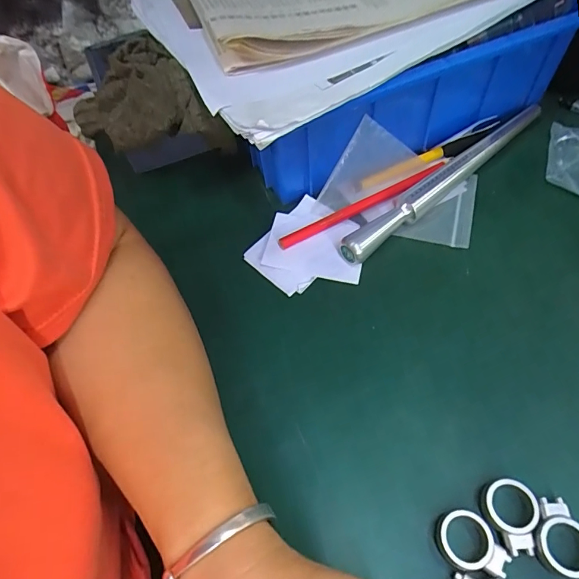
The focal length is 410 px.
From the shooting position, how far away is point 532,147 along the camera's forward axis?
35.6cm

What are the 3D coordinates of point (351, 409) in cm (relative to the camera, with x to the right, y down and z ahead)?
(3.8, 7.4, 25.3)

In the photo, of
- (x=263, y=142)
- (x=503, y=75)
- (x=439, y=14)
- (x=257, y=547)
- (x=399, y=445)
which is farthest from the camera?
(x=503, y=75)

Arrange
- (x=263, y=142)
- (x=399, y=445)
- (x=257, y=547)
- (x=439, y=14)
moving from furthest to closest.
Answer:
(x=439, y=14), (x=263, y=142), (x=399, y=445), (x=257, y=547)

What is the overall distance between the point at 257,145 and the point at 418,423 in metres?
0.20

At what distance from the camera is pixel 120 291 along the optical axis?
0.716 ft

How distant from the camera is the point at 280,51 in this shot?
284 millimetres

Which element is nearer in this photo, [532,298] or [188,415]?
[188,415]

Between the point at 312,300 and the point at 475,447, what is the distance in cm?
13.7

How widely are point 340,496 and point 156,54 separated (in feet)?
1.14

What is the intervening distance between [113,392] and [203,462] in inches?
2.21

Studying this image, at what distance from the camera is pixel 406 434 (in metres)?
0.24

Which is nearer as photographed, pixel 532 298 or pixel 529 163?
pixel 532 298

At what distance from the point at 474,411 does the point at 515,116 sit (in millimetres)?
264

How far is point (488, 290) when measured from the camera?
0.944ft

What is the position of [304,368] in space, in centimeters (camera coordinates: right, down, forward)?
(1.0, 5.2, 27.2)

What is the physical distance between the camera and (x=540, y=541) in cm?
20.3

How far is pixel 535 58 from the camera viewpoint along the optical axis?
1.078 feet

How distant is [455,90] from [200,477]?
0.33 m

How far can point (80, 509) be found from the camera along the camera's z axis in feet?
0.59

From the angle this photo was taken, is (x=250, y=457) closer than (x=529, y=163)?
Yes

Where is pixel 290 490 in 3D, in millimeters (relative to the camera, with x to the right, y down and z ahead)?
(1, 112, 230)

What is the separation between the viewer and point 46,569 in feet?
0.50
